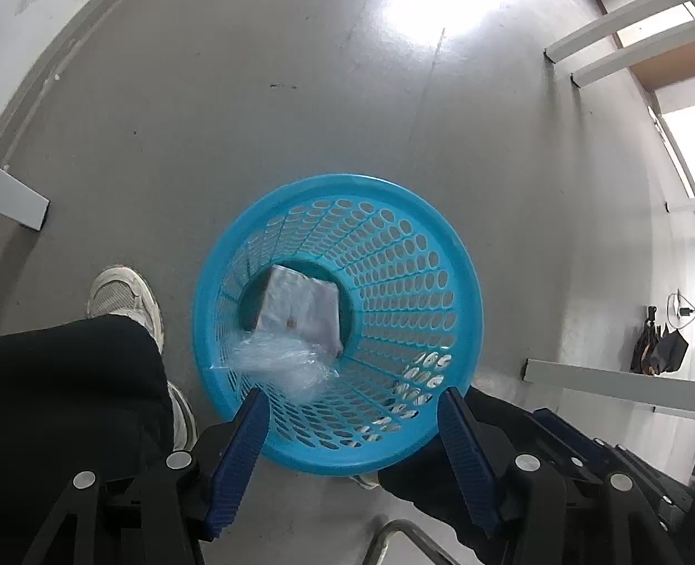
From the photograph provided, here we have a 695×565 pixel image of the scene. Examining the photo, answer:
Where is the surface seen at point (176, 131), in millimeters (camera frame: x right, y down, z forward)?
(-279, -254, 479)

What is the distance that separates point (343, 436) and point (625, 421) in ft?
4.371

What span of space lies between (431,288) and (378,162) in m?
0.316

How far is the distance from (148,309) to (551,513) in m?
0.487

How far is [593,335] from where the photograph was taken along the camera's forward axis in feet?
2.725

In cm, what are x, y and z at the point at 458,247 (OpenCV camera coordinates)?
(11.1, -3.6, 33.3)

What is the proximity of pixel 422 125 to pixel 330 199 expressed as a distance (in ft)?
1.455

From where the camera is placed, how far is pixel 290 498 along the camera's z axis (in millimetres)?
498

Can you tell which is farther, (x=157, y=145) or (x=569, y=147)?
(x=569, y=147)

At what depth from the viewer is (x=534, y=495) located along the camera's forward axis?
0.061 metres

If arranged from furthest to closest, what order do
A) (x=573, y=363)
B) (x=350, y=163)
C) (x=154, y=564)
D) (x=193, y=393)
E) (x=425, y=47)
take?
1. (x=573, y=363)
2. (x=425, y=47)
3. (x=350, y=163)
4. (x=193, y=393)
5. (x=154, y=564)

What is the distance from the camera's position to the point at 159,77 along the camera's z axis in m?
0.467

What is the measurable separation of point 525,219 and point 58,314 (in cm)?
95.3

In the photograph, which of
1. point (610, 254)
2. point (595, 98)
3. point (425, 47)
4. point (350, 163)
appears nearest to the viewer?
point (350, 163)

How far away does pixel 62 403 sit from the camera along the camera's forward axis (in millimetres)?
168

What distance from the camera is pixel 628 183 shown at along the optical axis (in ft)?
3.362

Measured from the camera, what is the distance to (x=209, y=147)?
0.498 m

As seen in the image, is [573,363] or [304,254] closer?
[304,254]

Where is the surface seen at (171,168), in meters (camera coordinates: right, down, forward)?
(-0.277, -0.186, 0.474)

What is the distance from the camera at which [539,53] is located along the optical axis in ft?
2.866

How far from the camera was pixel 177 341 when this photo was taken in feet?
1.517

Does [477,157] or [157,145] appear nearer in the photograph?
[157,145]

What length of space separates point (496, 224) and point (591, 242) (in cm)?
44.0
